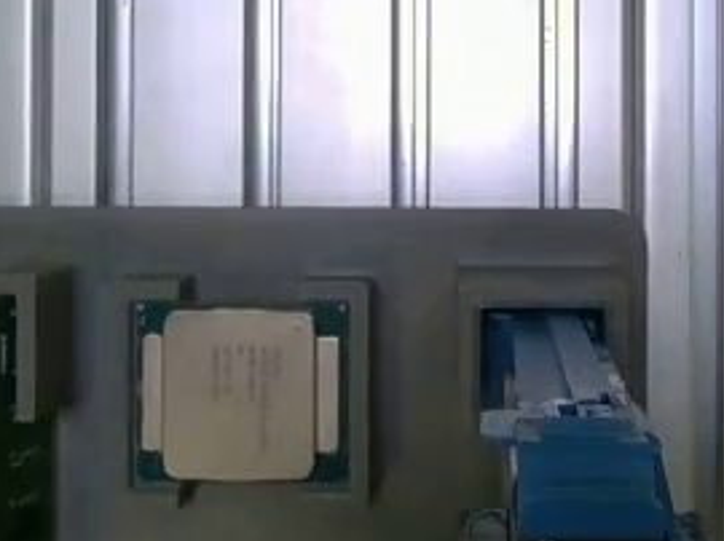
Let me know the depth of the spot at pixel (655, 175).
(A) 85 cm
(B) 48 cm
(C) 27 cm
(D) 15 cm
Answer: (C)
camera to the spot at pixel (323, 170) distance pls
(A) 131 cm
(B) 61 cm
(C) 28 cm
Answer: (C)
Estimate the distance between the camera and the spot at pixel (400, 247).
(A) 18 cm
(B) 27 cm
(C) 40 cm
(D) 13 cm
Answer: (B)
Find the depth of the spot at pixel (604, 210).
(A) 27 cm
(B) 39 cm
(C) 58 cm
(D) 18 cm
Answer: (A)
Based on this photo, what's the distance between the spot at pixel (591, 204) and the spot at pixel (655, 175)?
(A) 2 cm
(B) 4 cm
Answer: (A)
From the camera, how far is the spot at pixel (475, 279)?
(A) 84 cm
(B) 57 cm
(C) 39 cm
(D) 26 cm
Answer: (D)
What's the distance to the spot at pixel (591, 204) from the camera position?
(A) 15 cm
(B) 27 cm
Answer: (B)
